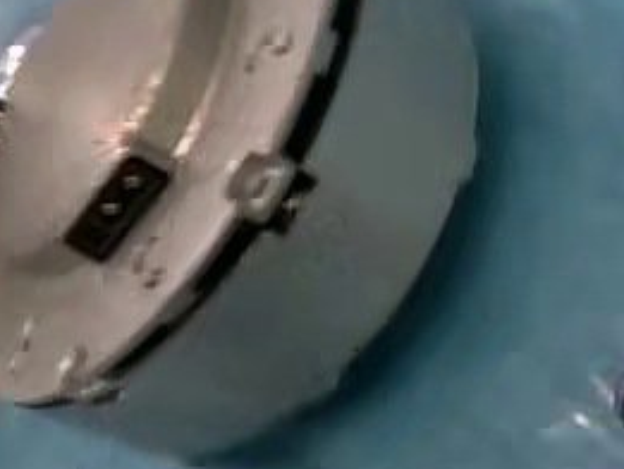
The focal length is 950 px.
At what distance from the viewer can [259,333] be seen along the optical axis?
11.4cm

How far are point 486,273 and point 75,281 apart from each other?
55 millimetres

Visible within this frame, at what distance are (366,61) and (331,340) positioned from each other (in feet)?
0.11

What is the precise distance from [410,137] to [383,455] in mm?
44

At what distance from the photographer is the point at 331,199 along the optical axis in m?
0.11

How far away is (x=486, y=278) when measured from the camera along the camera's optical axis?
13.1 cm

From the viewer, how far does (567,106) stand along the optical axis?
0.14 m

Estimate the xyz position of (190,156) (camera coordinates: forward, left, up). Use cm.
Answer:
(11.2, 1.4, 0.9)

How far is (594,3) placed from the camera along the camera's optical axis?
13.9 centimetres

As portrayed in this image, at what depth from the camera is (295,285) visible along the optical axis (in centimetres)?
11.3

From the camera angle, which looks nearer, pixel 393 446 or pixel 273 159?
pixel 273 159

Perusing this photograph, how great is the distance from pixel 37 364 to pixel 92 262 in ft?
0.05

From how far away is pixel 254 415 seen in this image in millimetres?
125

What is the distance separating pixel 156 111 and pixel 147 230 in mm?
14

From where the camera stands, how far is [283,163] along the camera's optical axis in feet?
0.34

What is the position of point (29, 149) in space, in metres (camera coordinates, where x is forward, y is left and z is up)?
(0.134, 0.040, 0.012)

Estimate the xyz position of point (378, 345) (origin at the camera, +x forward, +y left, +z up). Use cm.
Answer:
(13.8, -0.9, -1.6)

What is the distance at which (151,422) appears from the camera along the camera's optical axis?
0.12 meters

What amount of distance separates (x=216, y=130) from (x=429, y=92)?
0.086 feet

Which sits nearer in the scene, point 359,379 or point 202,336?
point 202,336
